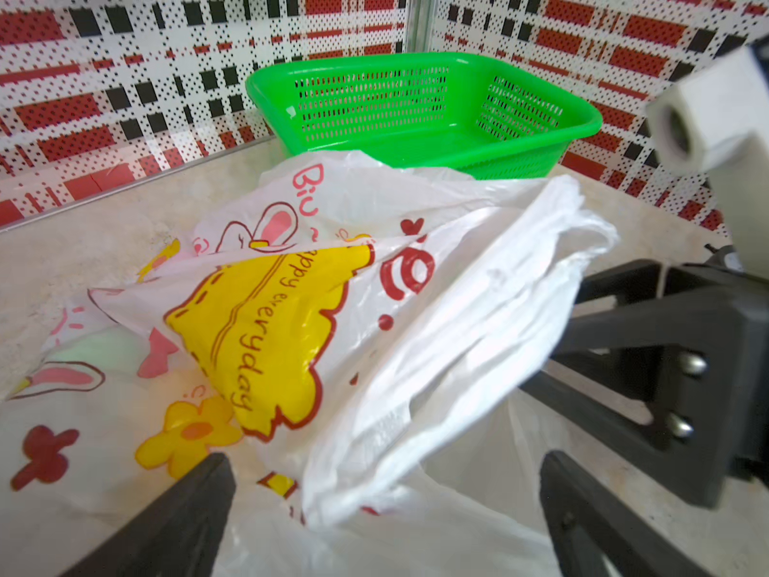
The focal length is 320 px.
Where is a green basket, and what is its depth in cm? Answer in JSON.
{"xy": [457, 111], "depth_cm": 53.5}
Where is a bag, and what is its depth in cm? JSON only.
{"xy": [326, 329], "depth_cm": 11.2}
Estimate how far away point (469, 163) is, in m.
0.294
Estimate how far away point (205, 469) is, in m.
0.085
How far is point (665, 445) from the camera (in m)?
0.112
